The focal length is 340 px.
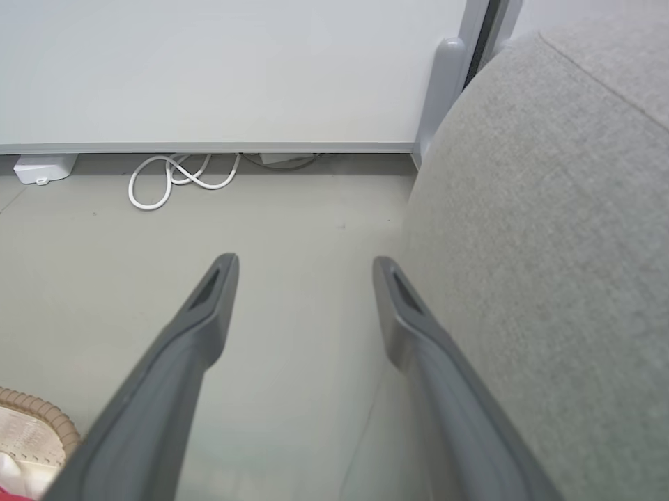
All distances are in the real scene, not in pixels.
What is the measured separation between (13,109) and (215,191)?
351 mm

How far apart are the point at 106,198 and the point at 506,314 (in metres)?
0.656

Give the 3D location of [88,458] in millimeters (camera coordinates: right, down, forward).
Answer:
(-39, 34, 50)

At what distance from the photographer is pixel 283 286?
47.3 cm

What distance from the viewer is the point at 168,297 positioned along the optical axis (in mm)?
447

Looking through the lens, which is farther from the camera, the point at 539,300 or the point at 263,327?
the point at 263,327

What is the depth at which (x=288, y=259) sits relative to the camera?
50.8 cm

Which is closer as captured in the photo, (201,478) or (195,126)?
(201,478)

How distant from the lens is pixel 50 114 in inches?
20.22

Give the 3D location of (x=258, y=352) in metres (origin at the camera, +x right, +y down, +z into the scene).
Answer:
(-0.093, 0.124, 0.407)

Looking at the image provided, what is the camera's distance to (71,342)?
393 millimetres

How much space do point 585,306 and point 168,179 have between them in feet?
2.133

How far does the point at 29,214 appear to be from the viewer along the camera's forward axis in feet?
1.770

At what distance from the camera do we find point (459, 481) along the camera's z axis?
5.5cm

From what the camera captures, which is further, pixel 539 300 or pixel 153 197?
pixel 153 197

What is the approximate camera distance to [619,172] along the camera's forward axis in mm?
122

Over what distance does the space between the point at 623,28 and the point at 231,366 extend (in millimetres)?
426

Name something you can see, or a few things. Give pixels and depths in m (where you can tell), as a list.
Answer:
- white cable coil [179, 178]
- seat [596, 243]: 0.119 m
- small white box [44, 168]: 0.589 m
